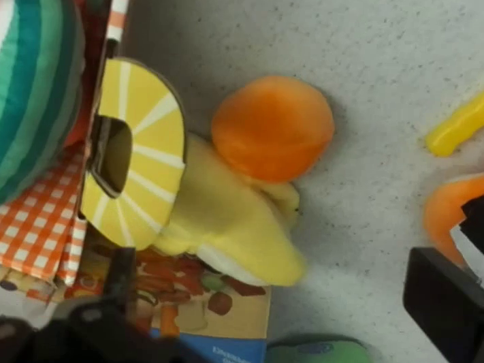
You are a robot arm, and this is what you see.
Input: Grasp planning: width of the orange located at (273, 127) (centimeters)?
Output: About 5.5cm, judging by the image.
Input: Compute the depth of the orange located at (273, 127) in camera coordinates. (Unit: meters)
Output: About 0.240m.
